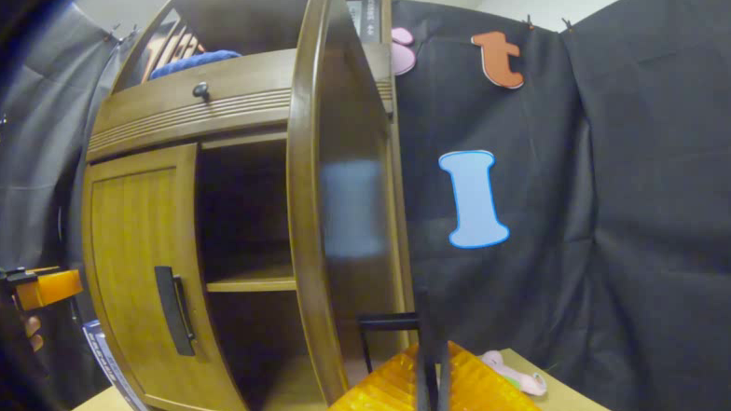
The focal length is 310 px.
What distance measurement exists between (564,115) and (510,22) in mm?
538

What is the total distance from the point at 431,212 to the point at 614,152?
655mm

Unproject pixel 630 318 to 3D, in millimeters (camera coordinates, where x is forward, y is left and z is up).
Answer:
(584, -799, -399)

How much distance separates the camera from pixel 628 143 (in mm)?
641

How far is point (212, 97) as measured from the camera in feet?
1.280

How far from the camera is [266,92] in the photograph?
39.3cm

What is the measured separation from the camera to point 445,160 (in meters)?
0.804

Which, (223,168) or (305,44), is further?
(223,168)

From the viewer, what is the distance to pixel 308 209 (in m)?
0.117

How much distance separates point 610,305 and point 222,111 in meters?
1.174

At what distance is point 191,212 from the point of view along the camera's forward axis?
1.218 ft

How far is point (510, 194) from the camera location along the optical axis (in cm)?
79.0

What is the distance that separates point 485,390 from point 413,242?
2.315 ft

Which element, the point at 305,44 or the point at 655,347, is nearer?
the point at 305,44

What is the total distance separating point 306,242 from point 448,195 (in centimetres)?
72.5

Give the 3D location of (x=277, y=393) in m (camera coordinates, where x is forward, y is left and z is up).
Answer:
(0.467, 0.202, -0.411)

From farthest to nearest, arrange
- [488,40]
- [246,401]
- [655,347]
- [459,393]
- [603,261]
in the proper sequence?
[488,40] > [603,261] > [655,347] > [246,401] > [459,393]

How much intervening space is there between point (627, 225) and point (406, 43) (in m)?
0.972

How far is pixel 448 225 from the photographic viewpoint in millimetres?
781

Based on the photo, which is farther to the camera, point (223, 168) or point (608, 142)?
point (608, 142)

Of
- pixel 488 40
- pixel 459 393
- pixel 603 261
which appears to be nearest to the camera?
pixel 459 393

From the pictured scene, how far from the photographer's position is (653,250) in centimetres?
54.3

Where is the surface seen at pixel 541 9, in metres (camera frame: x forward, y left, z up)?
(1.109, -0.876, 1.286)
